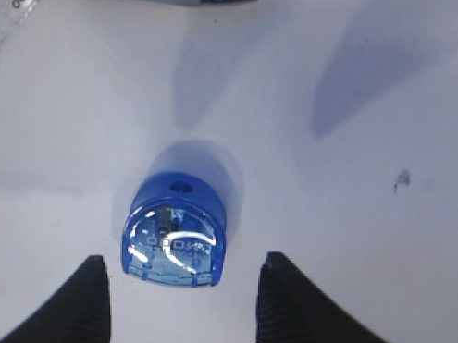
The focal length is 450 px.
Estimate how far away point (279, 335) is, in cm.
9.8
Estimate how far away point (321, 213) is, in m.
0.17
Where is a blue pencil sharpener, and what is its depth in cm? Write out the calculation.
Position in the image: (174, 240)
Opposite edges: (171, 285), (178, 173)
Span in pixels = sqrt((178 - 171)**2 + (285 - 173)**2) = 112 px
Actual span ~ 4.0 cm
Distance from the camera = focal length * actual span / span in pixels = 450 * 4.0 / 112 = 16.1 cm
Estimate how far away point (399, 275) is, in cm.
17.5
